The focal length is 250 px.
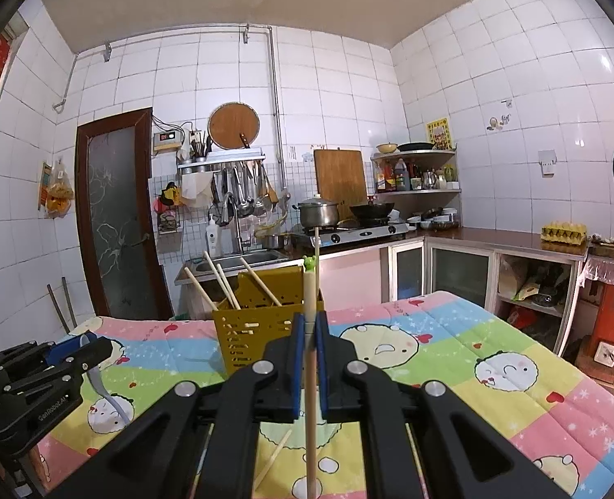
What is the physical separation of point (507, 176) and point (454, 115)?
69.9 cm

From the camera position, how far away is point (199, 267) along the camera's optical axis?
130.4cm

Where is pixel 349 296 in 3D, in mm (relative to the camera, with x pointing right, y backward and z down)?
(257, -1492, 280)

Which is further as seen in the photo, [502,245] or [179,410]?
[502,245]

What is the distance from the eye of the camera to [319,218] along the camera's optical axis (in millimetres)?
1494

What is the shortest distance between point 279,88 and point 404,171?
4.008 ft

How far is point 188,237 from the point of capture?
1584mm

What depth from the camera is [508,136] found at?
1254 mm

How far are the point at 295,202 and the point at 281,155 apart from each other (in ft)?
1.19

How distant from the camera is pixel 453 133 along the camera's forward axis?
1.72m

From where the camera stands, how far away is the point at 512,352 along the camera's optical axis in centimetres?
26.5

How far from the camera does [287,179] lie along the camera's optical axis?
1.79m

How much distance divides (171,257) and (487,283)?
1992 mm

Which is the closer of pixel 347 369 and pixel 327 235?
pixel 347 369

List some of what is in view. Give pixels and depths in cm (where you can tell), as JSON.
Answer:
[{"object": "wooden chopstick", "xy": [310, 393]}, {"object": "holder", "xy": [249, 332], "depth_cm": 32.2}, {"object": "loose chopstick", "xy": [275, 454], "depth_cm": 20.5}]

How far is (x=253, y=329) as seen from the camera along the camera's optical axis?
32.0cm

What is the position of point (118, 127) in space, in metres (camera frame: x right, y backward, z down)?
(-1.348, -1.280, -0.880)

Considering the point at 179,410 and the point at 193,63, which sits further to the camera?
the point at 193,63
